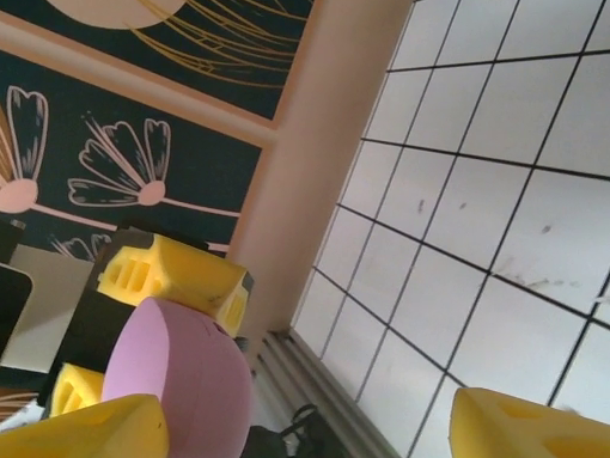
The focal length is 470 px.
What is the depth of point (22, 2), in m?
0.567
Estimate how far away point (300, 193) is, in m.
0.751
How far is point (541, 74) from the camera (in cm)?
42.8
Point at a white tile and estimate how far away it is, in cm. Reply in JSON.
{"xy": [572, 223], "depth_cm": 36.4}
